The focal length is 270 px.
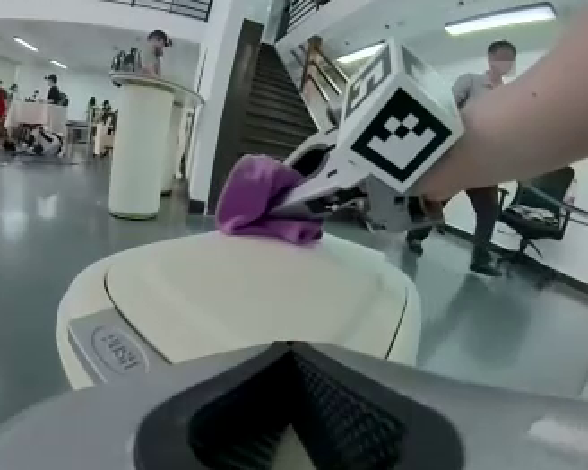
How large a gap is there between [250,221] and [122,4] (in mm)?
6314

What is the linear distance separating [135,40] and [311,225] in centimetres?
645.7

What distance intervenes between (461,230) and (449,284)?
169.3 cm

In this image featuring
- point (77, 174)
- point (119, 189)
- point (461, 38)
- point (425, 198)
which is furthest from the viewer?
point (461, 38)

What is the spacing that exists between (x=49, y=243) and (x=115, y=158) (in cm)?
56.5

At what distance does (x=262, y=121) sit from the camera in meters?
2.88

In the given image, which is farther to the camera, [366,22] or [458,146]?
[366,22]

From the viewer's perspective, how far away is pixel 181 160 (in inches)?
114.61

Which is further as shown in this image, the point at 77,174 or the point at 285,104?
the point at 285,104

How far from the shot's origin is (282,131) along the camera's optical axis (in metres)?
2.89

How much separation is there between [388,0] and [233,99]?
2281 millimetres

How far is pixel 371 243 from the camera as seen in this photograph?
202.4 centimetres

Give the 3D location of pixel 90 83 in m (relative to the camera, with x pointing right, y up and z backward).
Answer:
(-5.330, 3.824, -5.447)

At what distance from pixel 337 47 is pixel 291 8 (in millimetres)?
1769

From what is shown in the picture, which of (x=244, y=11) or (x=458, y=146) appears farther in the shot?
(x=244, y=11)

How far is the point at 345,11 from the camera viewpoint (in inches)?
106.06

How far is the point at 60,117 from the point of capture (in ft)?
9.23

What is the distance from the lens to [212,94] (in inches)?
59.02

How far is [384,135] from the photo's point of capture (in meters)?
0.17

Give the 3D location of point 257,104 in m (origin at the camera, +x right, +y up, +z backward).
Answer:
(-0.457, 1.588, -3.074)

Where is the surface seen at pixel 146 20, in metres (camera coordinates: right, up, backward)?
(-2.864, 4.024, -3.890)

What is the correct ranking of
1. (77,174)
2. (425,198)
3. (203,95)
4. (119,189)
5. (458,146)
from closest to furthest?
(458,146)
(425,198)
(119,189)
(203,95)
(77,174)

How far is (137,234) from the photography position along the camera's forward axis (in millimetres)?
1221
